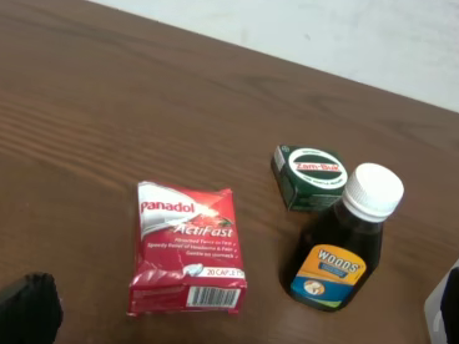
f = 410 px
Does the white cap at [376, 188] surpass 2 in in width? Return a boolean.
false
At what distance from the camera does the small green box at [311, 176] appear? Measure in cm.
roughly 35.6 cm
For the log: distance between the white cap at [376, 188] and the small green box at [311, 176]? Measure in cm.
roughly 13.4 cm
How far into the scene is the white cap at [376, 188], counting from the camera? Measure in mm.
roughly 223 mm
